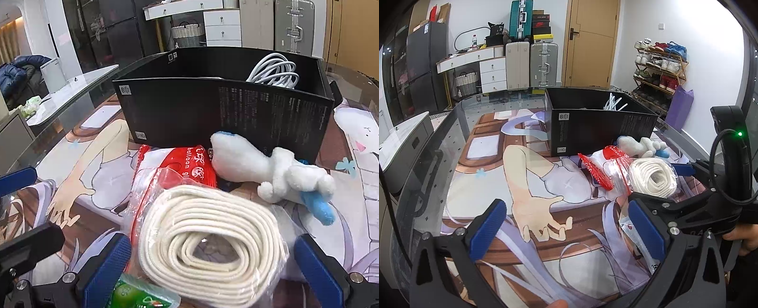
- Is the spot at pixel 307,34 nearer the camera than the black cardboard box near 226,108, or is it the reverse?
= black cardboard box near 226,108
- Is the spot at pixel 78,52 nearer the camera than the spot at pixel 302,147, or is it the reverse?
= spot at pixel 302,147
- Is the spot at pixel 258,44 nearer the camera than the spot at pixel 189,126, or is it the reverse?
= spot at pixel 189,126
- Is the spot at pixel 236,194 nearer the camera than the spot at pixel 140,111, or is it the reverse?
= spot at pixel 236,194
